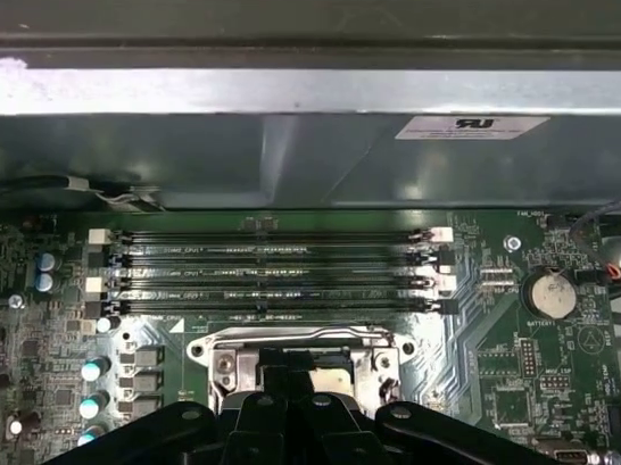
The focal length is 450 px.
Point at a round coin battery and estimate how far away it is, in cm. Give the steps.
Location: (549, 290)
Edges: (549, 271), (549, 318)
Size in the image = 318 - 271 = 47 px
Real size: about 2.1 cm
Distance from the camera = focal length * real size / size in the image = 450 * 2.1 / 47 = 20.1 cm
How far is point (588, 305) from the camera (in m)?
0.21
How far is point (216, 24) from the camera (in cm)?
6.4
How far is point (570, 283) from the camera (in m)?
0.20
